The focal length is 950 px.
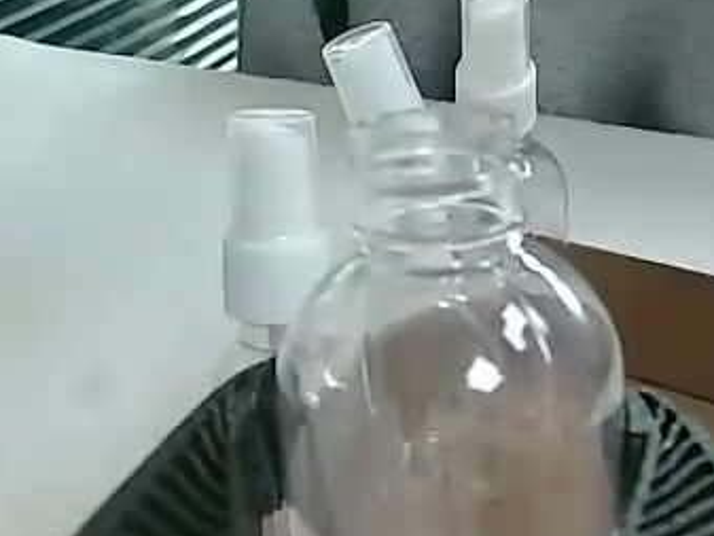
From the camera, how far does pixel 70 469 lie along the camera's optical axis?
1.071 ft

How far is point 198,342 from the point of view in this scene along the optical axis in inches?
14.79

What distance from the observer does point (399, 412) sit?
113mm

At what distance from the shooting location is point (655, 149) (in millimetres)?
472

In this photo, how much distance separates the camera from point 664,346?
313 mm

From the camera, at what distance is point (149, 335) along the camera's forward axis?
0.38 metres

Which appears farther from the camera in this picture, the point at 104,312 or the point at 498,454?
the point at 104,312

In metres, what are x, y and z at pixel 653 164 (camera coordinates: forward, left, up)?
(0.461, -0.147, 0.052)

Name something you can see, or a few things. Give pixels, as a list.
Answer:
- clear bottle [452, 382]

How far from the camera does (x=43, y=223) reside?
1.499ft

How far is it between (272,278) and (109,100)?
1.238ft

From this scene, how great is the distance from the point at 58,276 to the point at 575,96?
269 mm

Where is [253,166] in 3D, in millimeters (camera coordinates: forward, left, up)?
(212, 22, 22)

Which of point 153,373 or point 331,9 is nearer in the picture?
point 153,373

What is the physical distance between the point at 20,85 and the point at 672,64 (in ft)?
1.23

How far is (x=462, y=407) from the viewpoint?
111 mm

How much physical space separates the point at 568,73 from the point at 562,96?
15mm
